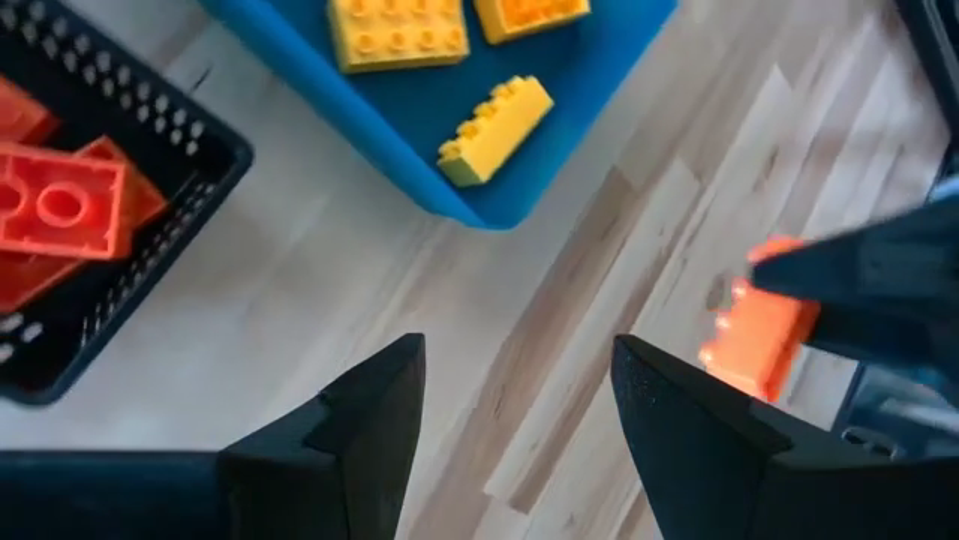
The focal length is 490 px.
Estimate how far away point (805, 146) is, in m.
0.445
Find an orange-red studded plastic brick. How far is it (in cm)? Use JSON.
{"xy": [764, 329], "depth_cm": 20.8}
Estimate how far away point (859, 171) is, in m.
0.495
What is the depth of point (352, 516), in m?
0.063
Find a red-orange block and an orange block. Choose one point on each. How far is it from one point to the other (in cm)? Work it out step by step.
Red-orange block: at (62, 188), depth ~ 16.0 cm
Orange block: at (27, 122), depth ~ 17.4 cm
Difference across the image ~ 3.6 cm
Depth difference = 17.4 - 16.0 = 1.4 cm
Distance = sqrt(difference across the image**2 + depth difference**2) = sqrt(3.6**2 + 1.4**2) = 3.9 cm
